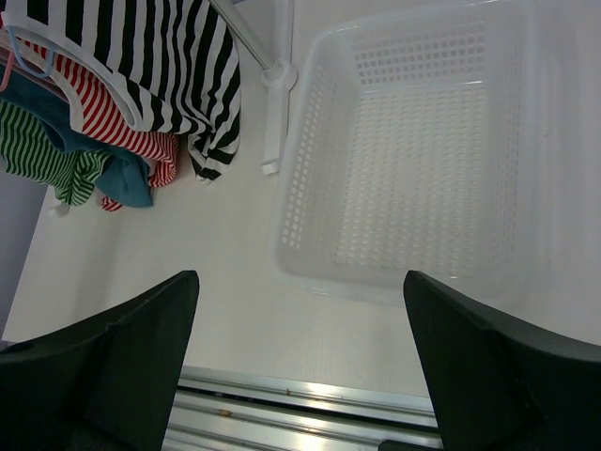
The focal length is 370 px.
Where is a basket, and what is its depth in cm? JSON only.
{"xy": [408, 174], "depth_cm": 48.3}
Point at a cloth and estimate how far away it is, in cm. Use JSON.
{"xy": [165, 54], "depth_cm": 54.4}
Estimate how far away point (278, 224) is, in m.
0.427
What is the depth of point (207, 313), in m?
0.555
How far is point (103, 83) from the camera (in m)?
0.445
